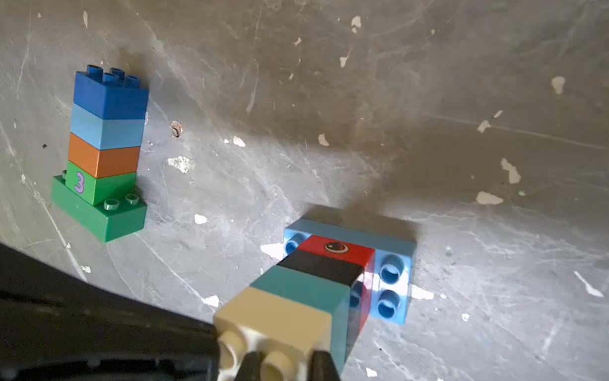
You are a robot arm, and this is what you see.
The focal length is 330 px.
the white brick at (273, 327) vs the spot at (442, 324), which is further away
the spot at (442, 324)
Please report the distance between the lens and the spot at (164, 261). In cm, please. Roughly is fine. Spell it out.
twenty-two centimetres
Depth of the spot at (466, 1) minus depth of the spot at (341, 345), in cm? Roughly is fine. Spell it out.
two centimetres
